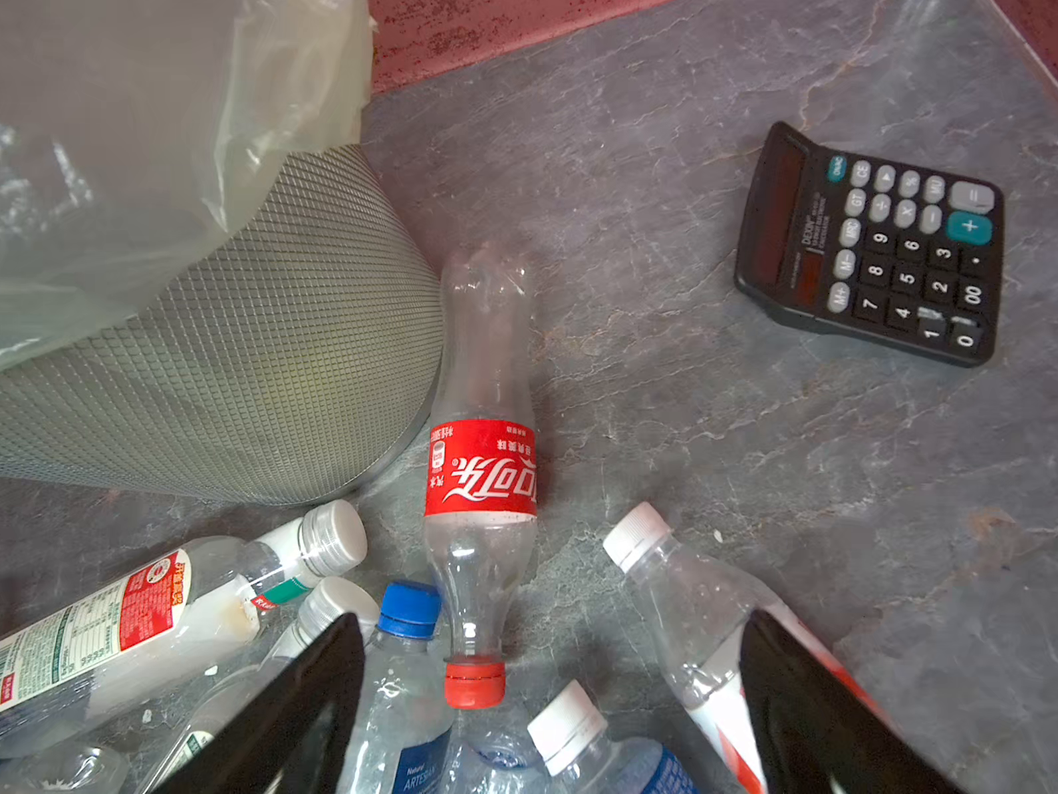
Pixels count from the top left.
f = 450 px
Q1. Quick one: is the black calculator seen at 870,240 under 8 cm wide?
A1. no

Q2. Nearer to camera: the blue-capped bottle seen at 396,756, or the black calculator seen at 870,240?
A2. blue-capped bottle

